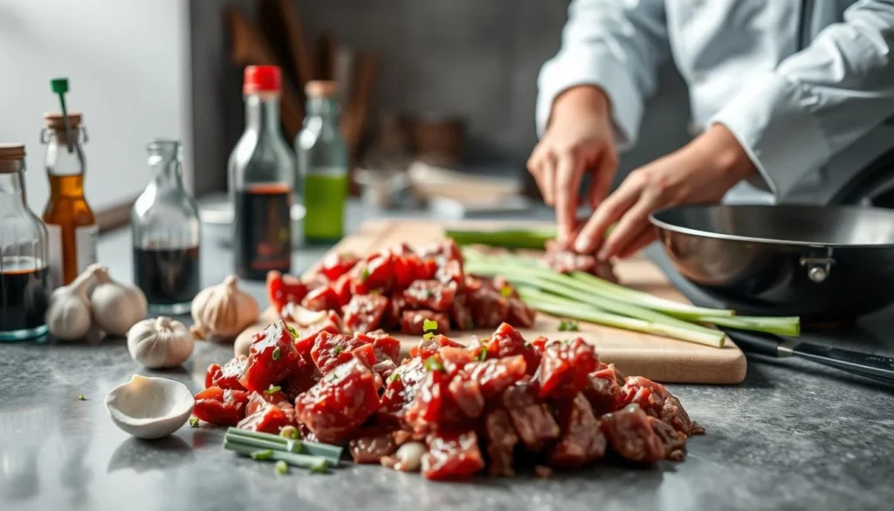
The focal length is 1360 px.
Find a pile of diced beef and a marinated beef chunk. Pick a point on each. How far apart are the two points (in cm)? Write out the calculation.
Pile of diced beef: pixel (448, 402), depth ≈ 84.2 cm
Marinated beef chunk: pixel (339, 402), depth ≈ 86.2 cm
Offset across the image ≈ 6.9 cm
Depth offset = 86.2 − 84.2 = 2.0 cm
Distance = √(offset across the image² + depth offset²) = √(6.9² + 2.0²) = 7.2 cm
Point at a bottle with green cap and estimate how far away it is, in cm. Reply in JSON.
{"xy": [67, 192], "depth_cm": 113.2}
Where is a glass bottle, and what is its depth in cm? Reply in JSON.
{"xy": [262, 180], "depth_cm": 138.0}
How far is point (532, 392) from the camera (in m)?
0.856
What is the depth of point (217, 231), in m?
1.673
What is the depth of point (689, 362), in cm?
102.9
